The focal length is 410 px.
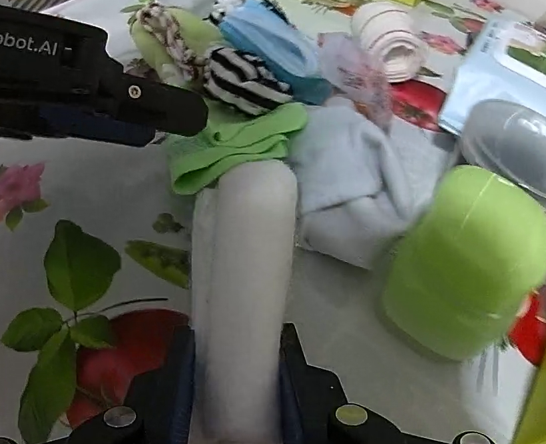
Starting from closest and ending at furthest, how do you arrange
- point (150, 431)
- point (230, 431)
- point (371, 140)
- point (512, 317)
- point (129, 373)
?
point (150, 431) < point (230, 431) < point (512, 317) < point (129, 373) < point (371, 140)

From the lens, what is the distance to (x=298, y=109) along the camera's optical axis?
0.190m

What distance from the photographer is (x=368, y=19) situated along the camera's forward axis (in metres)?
0.280

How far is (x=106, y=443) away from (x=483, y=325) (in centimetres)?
11.8

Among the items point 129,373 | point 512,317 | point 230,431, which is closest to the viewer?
point 230,431

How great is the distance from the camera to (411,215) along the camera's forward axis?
15.7cm

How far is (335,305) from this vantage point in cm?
16.7

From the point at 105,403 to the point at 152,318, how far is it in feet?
0.130

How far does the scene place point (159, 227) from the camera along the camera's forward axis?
18.7 cm

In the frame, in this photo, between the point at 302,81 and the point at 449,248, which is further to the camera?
the point at 302,81

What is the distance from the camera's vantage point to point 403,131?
249mm

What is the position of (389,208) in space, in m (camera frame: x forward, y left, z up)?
(0.159, -0.047, 0.006)

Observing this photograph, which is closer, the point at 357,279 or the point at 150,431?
the point at 150,431

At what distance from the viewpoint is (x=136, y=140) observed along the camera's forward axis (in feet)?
0.653

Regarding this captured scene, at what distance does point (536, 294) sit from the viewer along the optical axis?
0.577ft

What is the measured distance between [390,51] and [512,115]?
0.410 ft

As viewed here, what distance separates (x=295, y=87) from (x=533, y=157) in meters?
0.132

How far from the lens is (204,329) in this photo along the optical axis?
0.111 metres

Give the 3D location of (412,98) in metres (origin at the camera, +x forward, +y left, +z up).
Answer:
(0.278, -0.103, 0.089)

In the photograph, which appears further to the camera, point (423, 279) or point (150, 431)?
point (423, 279)

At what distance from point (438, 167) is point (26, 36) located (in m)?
0.217

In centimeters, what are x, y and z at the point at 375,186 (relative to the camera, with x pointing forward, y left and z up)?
(16.2, -4.1, 1.4)

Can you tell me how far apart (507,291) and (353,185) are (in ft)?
0.241
